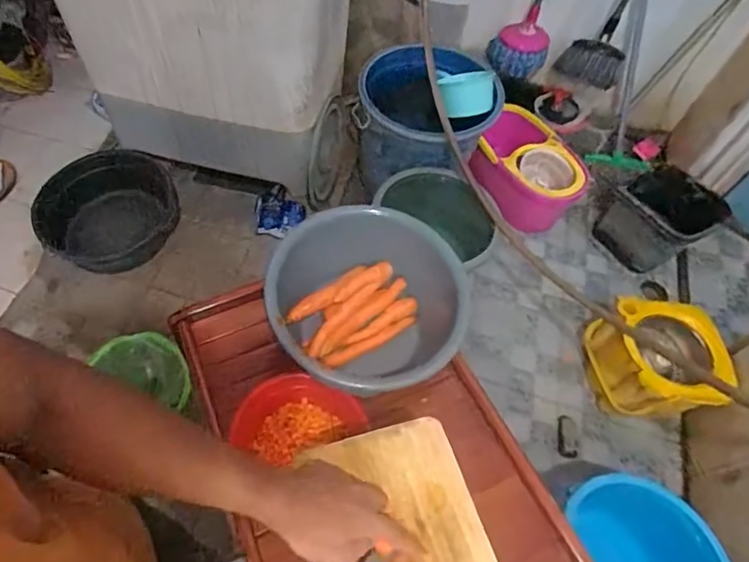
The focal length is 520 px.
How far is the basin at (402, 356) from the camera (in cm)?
83.8
